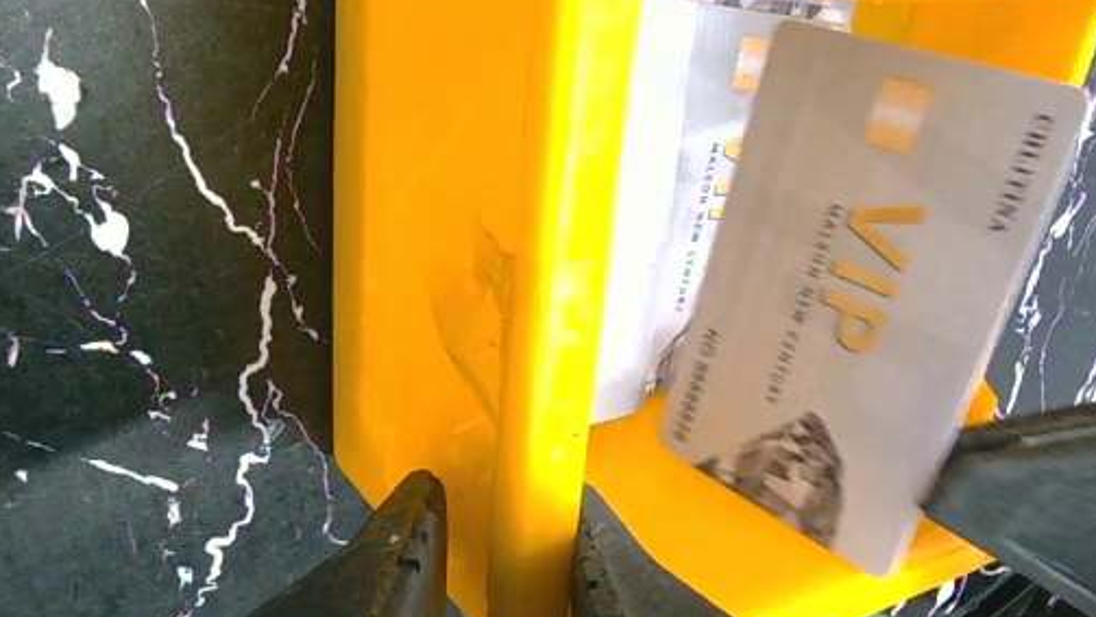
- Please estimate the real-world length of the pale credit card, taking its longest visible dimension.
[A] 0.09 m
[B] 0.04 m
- A
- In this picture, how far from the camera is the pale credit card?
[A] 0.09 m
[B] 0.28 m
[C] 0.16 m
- C
